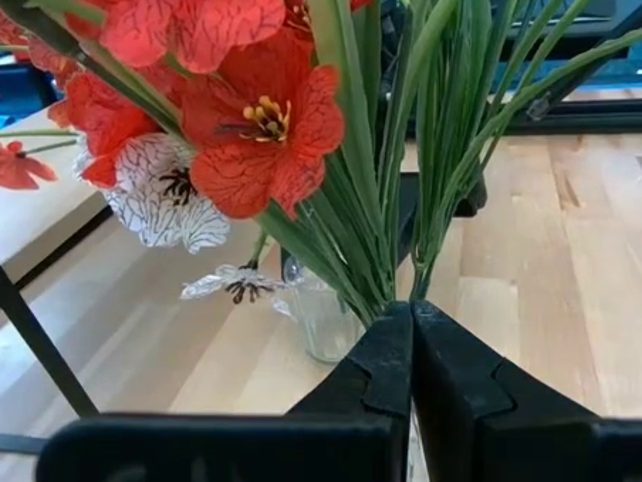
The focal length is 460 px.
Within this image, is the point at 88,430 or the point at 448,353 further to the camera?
the point at 448,353

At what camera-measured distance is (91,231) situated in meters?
0.576

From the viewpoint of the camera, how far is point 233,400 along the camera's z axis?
0.328 m

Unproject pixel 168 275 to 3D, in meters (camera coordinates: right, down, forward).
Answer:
(-0.152, 0.034, 0.472)

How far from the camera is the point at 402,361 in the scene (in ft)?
0.241

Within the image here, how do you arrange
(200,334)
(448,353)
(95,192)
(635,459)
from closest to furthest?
1. (635,459)
2. (448,353)
3. (95,192)
4. (200,334)

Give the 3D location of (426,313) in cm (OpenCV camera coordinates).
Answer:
(2.2, 1.5, 9.6)

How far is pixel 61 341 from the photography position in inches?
16.24

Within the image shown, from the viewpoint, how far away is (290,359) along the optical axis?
35.0 centimetres

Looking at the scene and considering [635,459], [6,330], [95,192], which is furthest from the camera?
[6,330]

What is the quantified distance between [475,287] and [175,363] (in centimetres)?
25.0

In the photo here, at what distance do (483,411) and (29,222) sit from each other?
28.8 centimetres

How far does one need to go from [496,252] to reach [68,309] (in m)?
0.405

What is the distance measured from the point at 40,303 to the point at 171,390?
0.687ft

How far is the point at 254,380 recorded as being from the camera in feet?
1.113

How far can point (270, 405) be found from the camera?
31.8cm

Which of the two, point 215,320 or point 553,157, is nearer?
point 215,320

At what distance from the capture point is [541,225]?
1.427 feet

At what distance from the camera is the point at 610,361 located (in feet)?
0.974

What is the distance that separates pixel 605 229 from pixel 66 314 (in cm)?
51.2

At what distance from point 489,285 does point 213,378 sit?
234mm

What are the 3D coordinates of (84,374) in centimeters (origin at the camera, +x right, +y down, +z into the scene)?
(-18.6, 10.6, 37.4)

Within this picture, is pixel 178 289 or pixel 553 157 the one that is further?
pixel 553 157
